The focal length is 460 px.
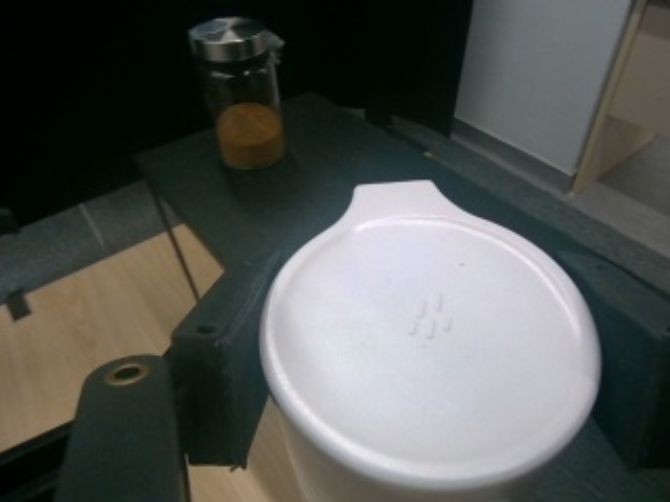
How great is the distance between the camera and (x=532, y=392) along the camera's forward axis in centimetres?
7.2

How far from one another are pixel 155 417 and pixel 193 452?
21mm

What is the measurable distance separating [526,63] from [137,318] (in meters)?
1.66

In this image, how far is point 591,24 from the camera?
142.2 centimetres

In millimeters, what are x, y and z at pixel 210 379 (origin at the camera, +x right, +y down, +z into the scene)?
(-20, 20, 74)

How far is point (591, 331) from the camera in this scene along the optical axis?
0.258 feet

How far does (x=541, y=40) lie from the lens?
159.2 cm

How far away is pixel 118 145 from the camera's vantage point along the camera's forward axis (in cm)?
109.9

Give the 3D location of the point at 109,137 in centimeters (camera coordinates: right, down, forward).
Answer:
(-50.7, -25.9, 107.8)

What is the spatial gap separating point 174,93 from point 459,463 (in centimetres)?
119.9

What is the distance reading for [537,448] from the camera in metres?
0.07

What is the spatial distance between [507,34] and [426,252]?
192.0 centimetres

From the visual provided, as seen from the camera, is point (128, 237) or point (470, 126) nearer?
point (128, 237)

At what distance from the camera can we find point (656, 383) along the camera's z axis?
0.07 meters

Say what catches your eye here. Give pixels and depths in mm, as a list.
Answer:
- powder jar (239, 95): 354 mm
- white lid (430, 337): 81 mm

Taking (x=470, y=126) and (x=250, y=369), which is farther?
(x=470, y=126)

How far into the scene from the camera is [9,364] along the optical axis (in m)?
0.59

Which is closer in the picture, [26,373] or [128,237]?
[26,373]
